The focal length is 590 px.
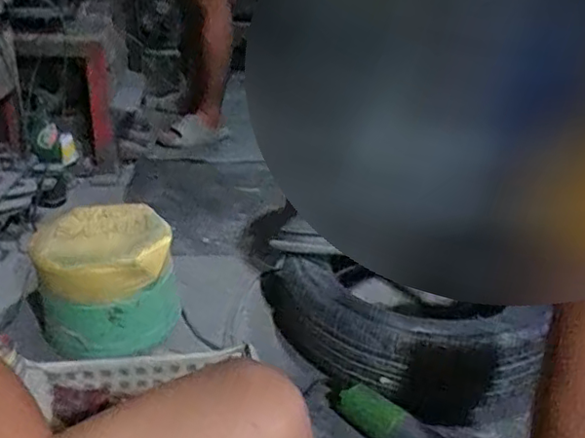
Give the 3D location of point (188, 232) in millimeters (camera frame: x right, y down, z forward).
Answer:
(-268, 34, 1520)

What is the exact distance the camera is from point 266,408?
402 mm

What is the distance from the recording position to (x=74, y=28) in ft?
5.240

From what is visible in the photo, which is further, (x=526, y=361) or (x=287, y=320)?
(x=287, y=320)

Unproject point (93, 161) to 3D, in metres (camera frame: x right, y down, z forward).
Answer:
(-0.591, -0.172, 1.738)

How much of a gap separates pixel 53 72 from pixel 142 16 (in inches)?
38.31

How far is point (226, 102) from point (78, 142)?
533mm

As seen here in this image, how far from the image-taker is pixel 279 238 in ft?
3.796

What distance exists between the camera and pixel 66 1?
1547mm

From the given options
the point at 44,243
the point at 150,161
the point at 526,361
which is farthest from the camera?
the point at 150,161

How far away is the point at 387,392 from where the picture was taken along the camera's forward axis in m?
0.951

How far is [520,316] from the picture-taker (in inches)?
36.55

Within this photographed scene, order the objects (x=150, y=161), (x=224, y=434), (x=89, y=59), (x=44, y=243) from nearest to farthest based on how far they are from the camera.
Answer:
(x=224, y=434) < (x=44, y=243) < (x=89, y=59) < (x=150, y=161)

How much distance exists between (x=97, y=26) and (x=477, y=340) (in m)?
1.280

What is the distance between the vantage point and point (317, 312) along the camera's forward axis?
3.272 feet

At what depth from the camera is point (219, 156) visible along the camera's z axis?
209.4cm

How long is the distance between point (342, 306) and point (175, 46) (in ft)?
5.641

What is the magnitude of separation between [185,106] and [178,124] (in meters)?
0.076

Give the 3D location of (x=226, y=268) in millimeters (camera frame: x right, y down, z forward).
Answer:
(-151, 113, 1354)

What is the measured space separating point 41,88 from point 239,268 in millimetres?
859

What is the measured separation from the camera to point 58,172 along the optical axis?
1487 mm

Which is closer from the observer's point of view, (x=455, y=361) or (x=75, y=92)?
(x=455, y=361)

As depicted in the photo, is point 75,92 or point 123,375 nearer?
point 123,375
